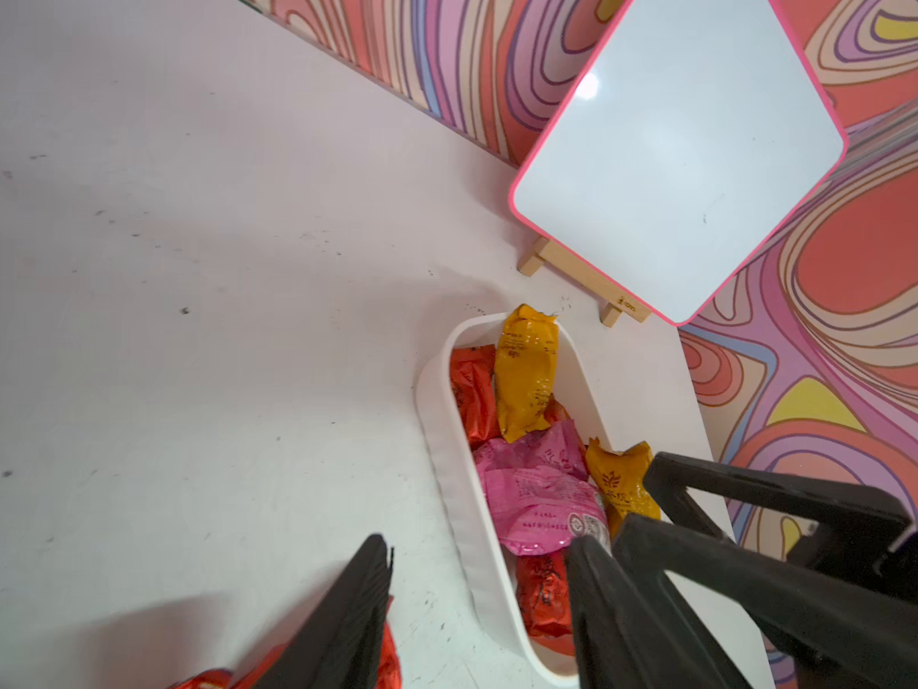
The approach-axis offset between the TCP and the small wooden stand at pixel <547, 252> is 36 cm.
The yellow tea bag at pixel <528, 340> sits 24 cm from the gripper's fingertips.
I need to move sideways to line up with the small wooden stand, and the move is 8 cm to the right.
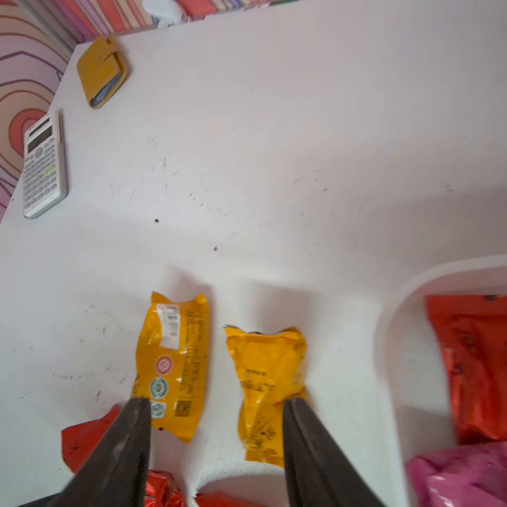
The approach-axis offset between the TCP and the red tea bag at pixel <490, 330> is 7 cm.
I need to move sideways to line up with the red tea bag at pixel <490, 330>, and the move is 16 cm to the right.
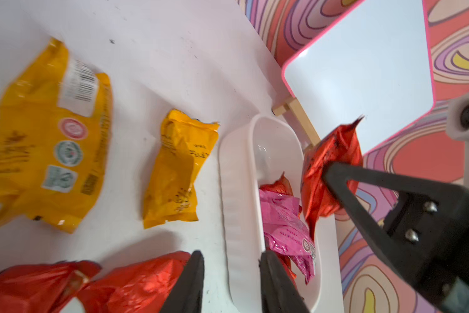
The approach-axis offset between the TCP and the yellow tea bag at pixel <190, 138> is 11 cm.
I need to move sideways to line up with the small wooden stand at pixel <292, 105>, and the move is 12 cm to the right.
